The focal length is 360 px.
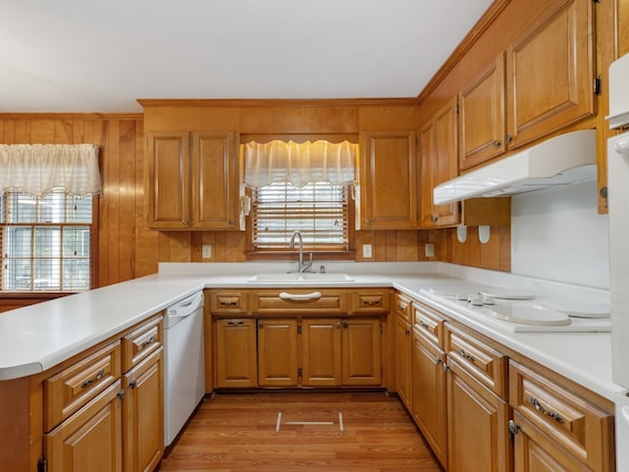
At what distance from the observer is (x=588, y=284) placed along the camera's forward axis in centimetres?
165

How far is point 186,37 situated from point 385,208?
186 cm

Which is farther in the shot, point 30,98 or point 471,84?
point 30,98

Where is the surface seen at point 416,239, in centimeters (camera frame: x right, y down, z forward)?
(91, 3, 327)

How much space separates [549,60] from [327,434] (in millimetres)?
2200

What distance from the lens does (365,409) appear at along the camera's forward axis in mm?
2527

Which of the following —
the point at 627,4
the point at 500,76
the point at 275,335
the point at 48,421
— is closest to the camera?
the point at 627,4

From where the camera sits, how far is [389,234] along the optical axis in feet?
10.7

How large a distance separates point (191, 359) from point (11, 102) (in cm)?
271

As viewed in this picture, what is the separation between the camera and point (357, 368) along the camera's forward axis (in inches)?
107

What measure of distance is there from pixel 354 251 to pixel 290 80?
4.97ft

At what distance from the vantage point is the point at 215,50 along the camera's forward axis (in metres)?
2.23

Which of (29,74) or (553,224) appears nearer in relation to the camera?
(553,224)

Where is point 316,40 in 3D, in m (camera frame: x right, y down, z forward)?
(0.01, -1.16, 2.15)

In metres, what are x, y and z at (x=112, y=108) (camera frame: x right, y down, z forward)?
(-1.81, -1.13, 3.18)

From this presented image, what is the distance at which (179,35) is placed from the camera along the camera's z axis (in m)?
2.07

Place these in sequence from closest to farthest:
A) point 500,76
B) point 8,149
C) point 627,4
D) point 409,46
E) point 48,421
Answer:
point 627,4 < point 48,421 < point 500,76 < point 409,46 < point 8,149

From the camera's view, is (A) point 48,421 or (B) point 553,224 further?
(B) point 553,224

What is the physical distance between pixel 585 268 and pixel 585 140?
2.44 feet

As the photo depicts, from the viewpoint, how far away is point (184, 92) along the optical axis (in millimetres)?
2822

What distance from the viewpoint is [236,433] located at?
2.21 meters

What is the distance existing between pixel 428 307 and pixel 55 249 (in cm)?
330

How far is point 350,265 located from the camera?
3.25m
